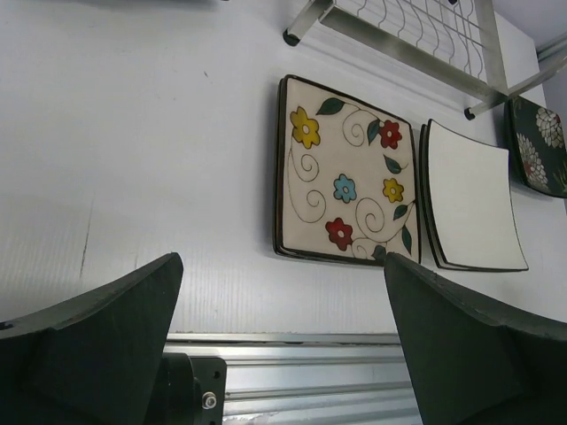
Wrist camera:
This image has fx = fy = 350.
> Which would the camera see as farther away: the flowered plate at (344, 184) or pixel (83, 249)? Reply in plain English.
Checking the flowered plate at (344, 184) against pixel (83, 249), the farther from the camera turns out to be the flowered plate at (344, 184).
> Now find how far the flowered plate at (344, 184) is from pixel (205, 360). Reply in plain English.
The vector from pixel (205, 360) to the flowered plate at (344, 184) has a length of 24.4 centimetres.
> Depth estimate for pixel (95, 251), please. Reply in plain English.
Along the camera's viewing axis, pixel (95, 251) is 29.2 centimetres out.
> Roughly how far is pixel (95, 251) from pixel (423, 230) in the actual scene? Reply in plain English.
A straight line from pixel (95, 251) to pixel (423, 230) would be 40.5 centimetres long.
